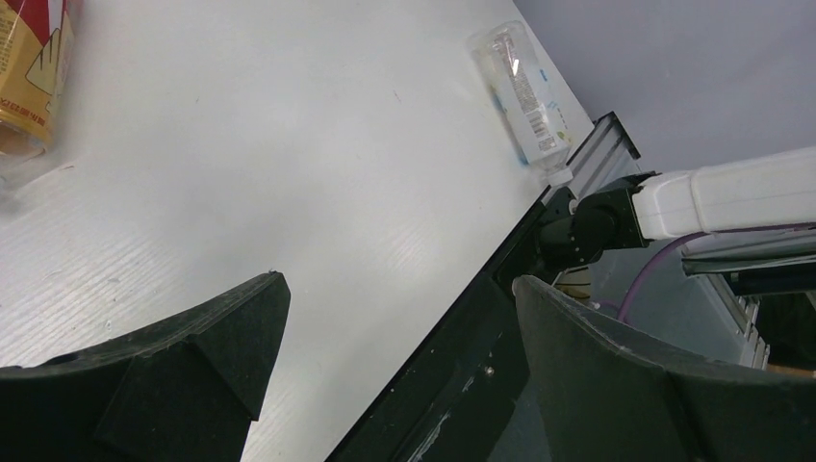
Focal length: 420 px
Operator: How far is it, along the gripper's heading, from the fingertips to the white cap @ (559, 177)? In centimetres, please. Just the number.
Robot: 31.4
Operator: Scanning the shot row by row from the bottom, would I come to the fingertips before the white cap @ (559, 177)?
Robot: yes
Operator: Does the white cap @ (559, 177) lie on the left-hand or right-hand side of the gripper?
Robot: right
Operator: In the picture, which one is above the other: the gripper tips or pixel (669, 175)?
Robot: pixel (669, 175)
